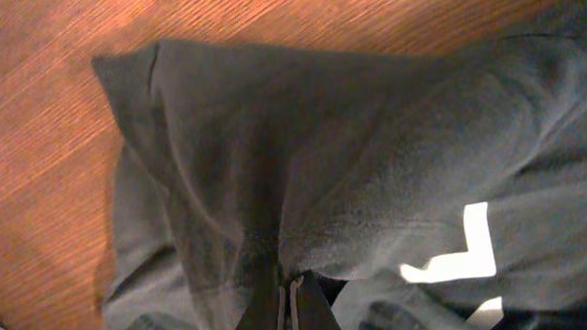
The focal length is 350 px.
Relative to the camera, point (483, 89) sits at a depth of 17cm.
The estimated distance from point (576, 270) to point (506, 282) is 4cm.
In the comparison between point (481, 145) and point (28, 14), the closer to the camera is point (481, 145).
In this image, the depth of point (456, 228) is roughly 19cm.
In this image, the depth of point (412, 266) is roughly 20cm.
